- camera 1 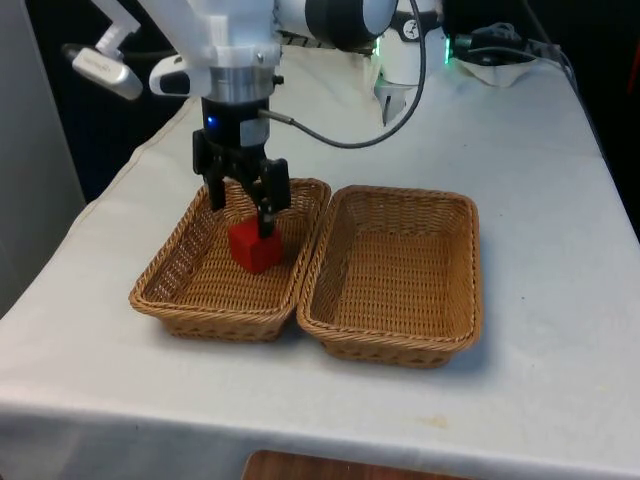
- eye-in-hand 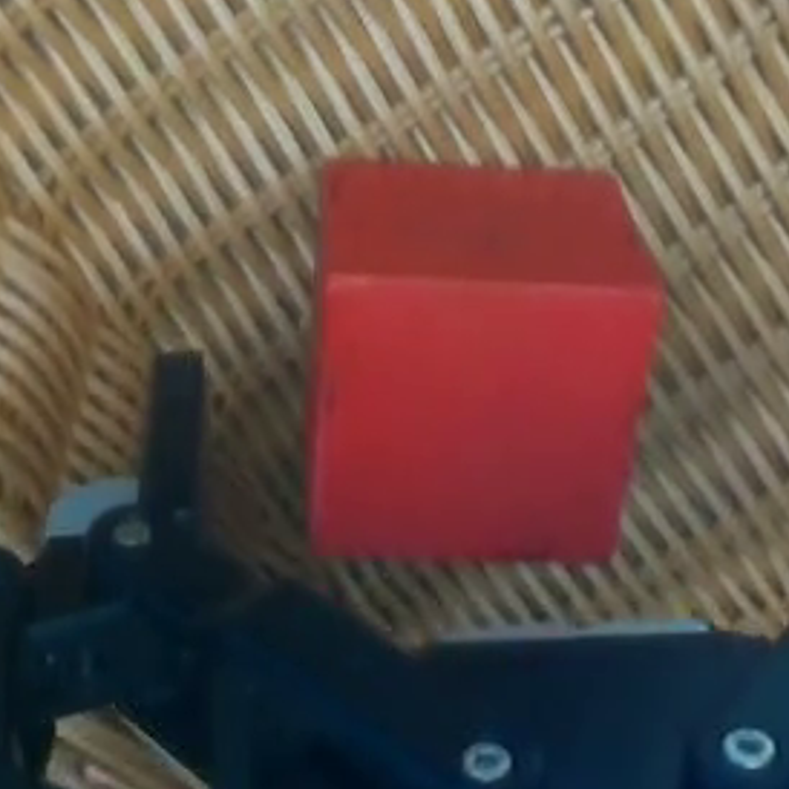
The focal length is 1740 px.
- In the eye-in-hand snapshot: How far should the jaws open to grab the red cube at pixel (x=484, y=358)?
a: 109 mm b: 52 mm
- b
